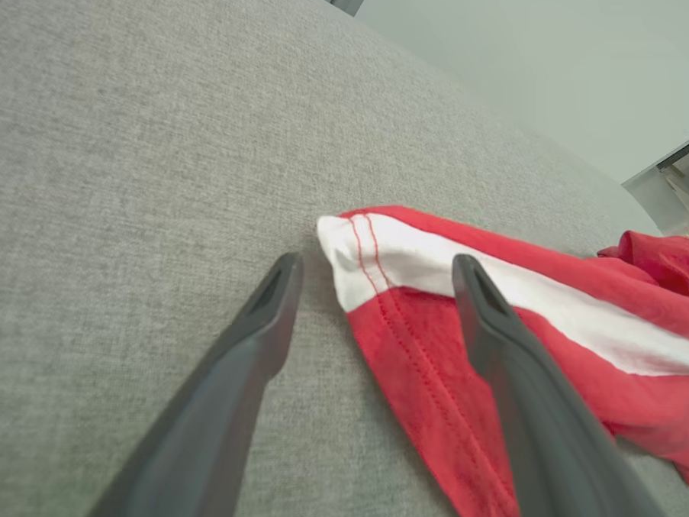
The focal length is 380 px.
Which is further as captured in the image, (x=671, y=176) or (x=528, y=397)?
(x=671, y=176)

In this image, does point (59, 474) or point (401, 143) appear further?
point (401, 143)

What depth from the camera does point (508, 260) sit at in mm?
146

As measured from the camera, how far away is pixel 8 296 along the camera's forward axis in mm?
87

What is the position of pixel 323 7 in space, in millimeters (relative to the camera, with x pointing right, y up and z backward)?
(-14, 176, -255)

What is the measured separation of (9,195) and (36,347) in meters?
0.041

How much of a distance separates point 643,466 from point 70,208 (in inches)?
10.93

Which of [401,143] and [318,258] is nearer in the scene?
[318,258]

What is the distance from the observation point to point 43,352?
86 millimetres

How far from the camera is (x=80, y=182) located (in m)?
0.107

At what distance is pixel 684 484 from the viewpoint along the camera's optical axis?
20.4cm

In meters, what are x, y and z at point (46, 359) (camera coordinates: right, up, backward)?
(-0.067, -0.023, -0.086)

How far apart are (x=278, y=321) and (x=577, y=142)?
99.6cm

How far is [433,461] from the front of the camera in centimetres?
11.9

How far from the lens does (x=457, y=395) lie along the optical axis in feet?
0.400

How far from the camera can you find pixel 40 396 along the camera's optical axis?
0.083m

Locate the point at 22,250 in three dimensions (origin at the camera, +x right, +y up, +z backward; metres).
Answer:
(-0.078, 0.002, -0.092)

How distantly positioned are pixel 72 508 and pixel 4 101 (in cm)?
10.8

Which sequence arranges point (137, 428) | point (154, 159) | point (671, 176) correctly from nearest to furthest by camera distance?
point (137, 428), point (154, 159), point (671, 176)

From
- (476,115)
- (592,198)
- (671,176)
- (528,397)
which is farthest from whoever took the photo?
(671,176)

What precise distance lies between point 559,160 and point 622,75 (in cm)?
55.1

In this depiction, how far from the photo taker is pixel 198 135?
0.135 meters
